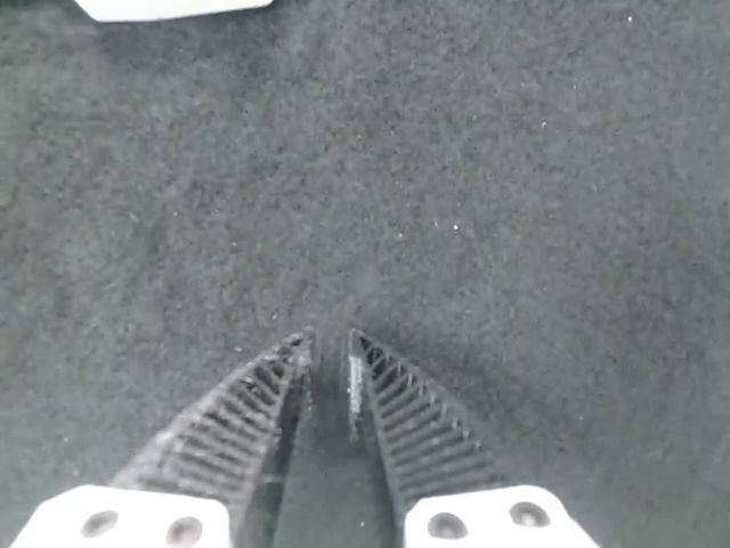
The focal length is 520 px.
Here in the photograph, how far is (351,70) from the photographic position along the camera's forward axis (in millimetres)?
146

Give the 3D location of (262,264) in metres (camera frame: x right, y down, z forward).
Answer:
(-0.026, -0.001, 0.139)

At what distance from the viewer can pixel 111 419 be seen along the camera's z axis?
131mm

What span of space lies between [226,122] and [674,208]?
0.424ft

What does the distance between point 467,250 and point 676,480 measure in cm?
8.6

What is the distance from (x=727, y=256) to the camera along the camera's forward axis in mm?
150

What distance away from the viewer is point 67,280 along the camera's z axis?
0.133 meters

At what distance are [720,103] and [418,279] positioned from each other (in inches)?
4.15

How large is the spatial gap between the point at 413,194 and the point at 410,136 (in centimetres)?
1.7

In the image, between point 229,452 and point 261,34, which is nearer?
point 229,452

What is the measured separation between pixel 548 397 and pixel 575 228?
0.048 metres

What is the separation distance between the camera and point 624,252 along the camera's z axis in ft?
0.484

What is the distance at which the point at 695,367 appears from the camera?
146 millimetres

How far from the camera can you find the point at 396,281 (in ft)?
0.464

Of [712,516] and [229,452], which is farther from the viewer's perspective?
[712,516]

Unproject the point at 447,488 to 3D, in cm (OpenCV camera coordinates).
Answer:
(1.5, 3.6, 8.5)

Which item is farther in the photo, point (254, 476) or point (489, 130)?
point (489, 130)

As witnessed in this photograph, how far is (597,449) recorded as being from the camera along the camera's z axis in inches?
5.58

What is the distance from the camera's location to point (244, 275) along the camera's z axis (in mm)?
138

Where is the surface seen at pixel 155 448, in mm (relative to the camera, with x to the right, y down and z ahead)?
(-34, 31, 88)
